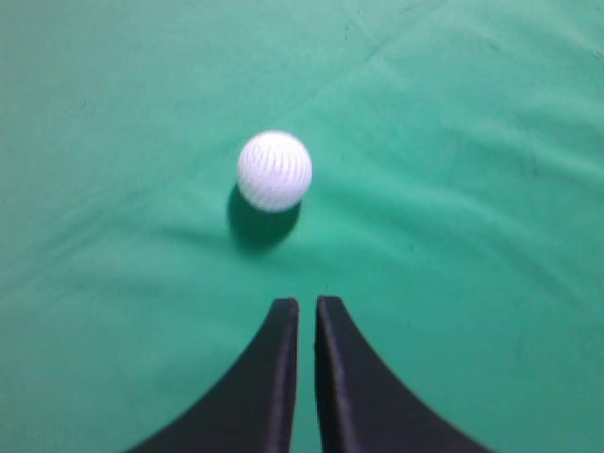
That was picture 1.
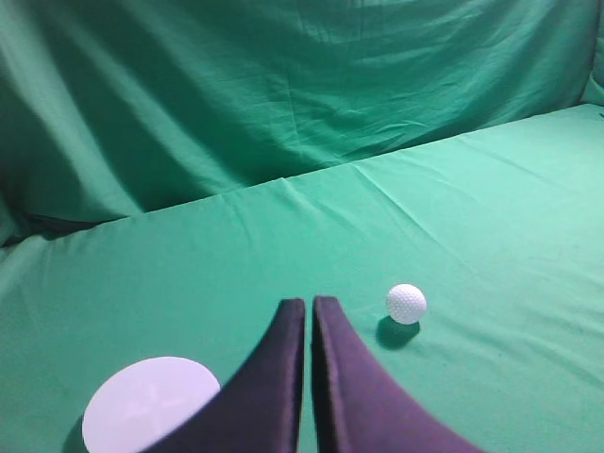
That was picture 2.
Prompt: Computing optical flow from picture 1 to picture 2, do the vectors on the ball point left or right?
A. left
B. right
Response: B. right

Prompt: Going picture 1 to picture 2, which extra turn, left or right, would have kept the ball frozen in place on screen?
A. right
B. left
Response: A. right

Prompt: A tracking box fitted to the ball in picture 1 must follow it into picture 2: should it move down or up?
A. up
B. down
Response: B. down

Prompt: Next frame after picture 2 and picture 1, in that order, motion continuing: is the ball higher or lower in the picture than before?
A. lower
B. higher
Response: B. higher

